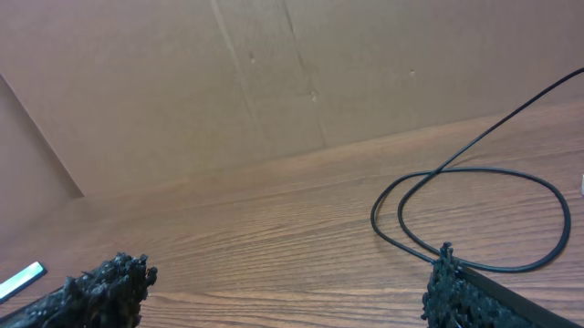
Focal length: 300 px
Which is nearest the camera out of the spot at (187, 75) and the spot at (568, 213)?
the spot at (568, 213)
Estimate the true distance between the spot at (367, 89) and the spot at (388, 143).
about 11.2 cm
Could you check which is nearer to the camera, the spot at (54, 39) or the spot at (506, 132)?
the spot at (506, 132)
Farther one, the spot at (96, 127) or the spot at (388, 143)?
the spot at (96, 127)
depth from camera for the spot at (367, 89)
about 57.7 cm
